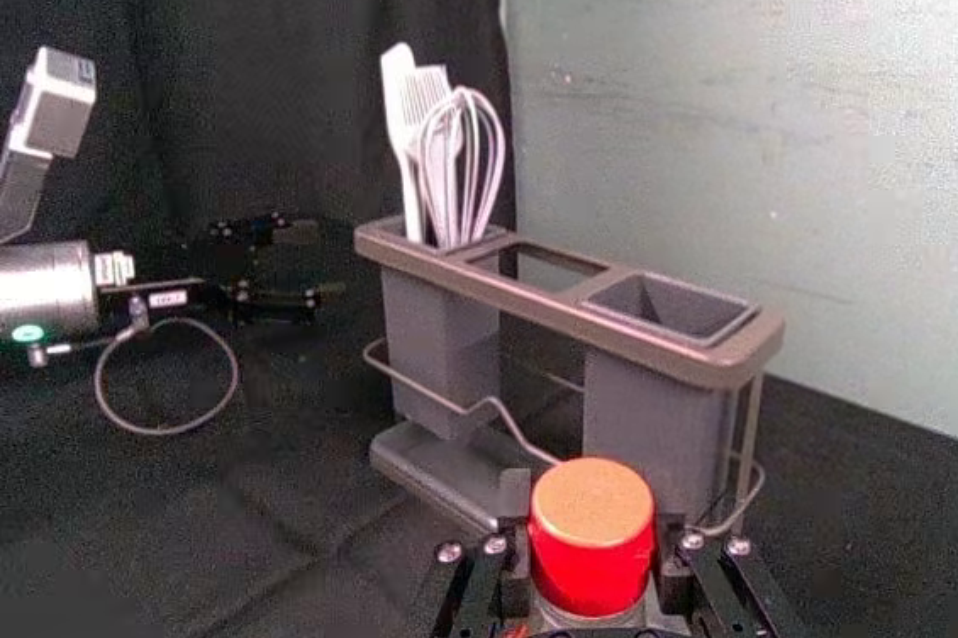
Width across the cap, please. Give it in cm. Digits only.
=> 2.6
Estimate the camera's range to the cap. Give it in cm. Digits only.
=> 13.3
